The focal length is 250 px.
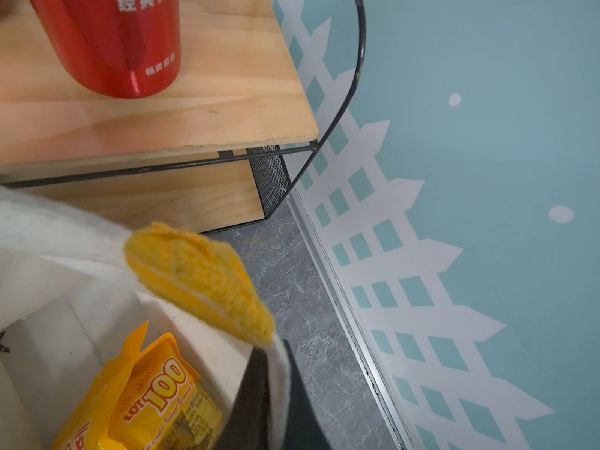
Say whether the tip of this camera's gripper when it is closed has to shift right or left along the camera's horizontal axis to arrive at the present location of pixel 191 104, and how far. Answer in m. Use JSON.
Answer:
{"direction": "left", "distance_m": 0.059}

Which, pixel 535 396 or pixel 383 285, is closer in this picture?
pixel 535 396

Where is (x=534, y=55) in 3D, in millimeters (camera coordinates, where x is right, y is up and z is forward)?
(132, 91, 156)

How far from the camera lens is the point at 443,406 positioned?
0.992 ft

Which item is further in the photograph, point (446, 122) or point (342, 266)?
point (342, 266)

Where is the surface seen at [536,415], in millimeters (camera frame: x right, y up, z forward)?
(180, -136, 221)

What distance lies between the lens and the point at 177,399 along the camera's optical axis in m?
0.167

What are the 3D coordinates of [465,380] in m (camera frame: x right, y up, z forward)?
(0.156, -0.140, 0.268)

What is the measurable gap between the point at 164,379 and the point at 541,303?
262 mm

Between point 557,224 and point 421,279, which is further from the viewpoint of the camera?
point 421,279

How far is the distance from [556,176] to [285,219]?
0.830 ft

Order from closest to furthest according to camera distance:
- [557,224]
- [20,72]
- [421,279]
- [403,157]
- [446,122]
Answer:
[20,72], [557,224], [446,122], [403,157], [421,279]

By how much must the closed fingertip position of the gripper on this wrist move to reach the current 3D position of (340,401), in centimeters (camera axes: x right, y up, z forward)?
(5.7, -14.7, 21.5)

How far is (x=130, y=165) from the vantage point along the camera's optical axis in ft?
0.456

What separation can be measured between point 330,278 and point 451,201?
21.4cm

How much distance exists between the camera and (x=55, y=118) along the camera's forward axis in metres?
0.121

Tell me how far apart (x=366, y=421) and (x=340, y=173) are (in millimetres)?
281

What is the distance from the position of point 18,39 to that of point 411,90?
27.0cm

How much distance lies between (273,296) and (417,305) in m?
0.159

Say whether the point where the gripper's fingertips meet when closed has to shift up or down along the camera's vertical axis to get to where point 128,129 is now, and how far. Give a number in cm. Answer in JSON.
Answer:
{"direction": "up", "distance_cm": 10.0}

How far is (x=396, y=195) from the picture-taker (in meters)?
0.263

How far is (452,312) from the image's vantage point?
9.98 inches

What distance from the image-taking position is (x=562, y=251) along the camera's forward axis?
176mm

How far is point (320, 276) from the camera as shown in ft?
1.139

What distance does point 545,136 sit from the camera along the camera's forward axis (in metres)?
0.164

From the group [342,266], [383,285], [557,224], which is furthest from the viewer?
[342,266]

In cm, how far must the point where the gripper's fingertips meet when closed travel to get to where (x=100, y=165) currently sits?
13.4
